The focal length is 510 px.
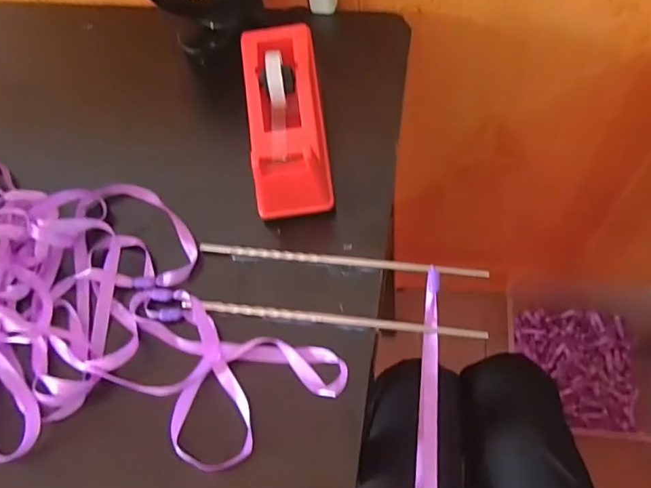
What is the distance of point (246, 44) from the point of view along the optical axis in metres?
0.436

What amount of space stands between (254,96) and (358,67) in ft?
0.522

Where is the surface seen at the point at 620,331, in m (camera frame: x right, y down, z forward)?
(0.645, 0.190, 1.070)

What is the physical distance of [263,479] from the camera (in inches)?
12.70

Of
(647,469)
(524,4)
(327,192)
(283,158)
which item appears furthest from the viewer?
(647,469)

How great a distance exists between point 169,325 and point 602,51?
559 millimetres

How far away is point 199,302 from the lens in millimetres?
385

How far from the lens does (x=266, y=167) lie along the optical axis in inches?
14.67

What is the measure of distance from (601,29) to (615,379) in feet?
2.419

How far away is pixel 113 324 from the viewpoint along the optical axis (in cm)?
39.9

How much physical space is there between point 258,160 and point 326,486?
22.4cm

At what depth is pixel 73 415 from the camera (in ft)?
1.195

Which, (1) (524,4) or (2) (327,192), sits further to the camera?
(1) (524,4)

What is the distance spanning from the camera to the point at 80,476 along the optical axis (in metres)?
0.348

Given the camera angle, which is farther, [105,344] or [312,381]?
[105,344]

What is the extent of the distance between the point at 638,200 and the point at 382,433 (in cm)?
60.4

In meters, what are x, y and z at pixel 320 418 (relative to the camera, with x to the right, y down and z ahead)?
(-0.003, 0.116, 0.336)

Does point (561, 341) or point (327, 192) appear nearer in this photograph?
point (327, 192)

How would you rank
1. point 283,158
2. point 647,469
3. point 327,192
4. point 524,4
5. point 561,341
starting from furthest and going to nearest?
1. point 561,341
2. point 647,469
3. point 524,4
4. point 327,192
5. point 283,158

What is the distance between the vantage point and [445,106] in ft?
2.286

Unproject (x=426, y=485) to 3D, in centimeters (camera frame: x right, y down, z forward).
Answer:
(7.3, 17.3, 35.6)

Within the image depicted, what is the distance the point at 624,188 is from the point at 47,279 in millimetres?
799

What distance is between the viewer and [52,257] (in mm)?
425
